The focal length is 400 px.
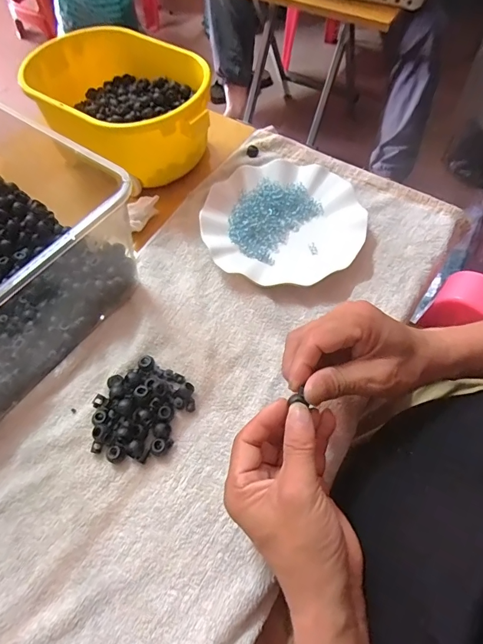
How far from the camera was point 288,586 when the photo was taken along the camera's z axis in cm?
24.7

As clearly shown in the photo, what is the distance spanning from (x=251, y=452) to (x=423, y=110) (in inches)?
48.86

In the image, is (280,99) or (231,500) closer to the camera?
(231,500)

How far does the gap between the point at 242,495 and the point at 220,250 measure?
0.837ft

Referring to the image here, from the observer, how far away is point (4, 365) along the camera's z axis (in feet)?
1.201

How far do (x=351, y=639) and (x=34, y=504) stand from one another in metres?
0.259

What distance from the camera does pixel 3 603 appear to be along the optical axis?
29.7 cm

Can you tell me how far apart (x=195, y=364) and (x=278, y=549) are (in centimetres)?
18.6

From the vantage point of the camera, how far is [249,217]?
18.05 inches

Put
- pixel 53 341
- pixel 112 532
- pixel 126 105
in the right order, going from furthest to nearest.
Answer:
pixel 126 105, pixel 53 341, pixel 112 532

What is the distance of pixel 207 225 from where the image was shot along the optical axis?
45.0 cm

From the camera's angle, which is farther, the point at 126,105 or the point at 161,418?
the point at 126,105

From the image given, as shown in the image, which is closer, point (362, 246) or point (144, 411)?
point (144, 411)

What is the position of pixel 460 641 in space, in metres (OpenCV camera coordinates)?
(0.124, 0.181, 0.224)

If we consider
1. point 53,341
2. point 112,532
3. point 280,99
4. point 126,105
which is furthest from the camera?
point 280,99

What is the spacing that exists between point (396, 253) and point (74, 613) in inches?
17.32

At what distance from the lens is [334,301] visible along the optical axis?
0.418 meters

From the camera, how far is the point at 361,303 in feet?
0.977

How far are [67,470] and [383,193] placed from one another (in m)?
0.451

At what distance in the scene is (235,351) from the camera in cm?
39.5

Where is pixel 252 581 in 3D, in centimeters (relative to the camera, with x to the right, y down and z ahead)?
(0.8, 19.6, 29.8)

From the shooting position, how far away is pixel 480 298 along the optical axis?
432 mm

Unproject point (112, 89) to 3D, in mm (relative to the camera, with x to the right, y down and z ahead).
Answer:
(-175, -316, 539)
